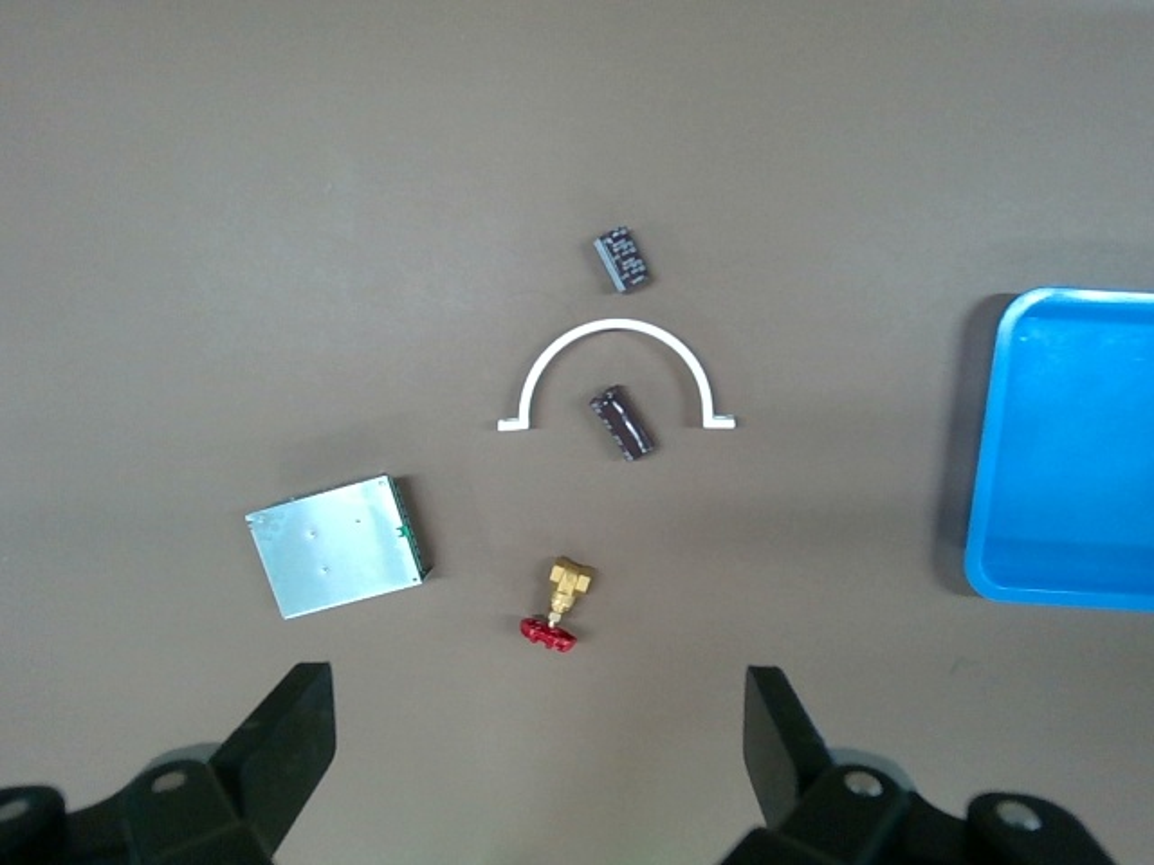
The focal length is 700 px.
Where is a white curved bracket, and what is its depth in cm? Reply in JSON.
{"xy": [711, 422], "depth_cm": 58.3}
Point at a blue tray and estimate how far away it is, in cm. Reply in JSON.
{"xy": [1064, 491], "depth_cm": 60.5}
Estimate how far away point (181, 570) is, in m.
0.643
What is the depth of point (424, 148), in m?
0.580
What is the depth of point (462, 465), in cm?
62.1
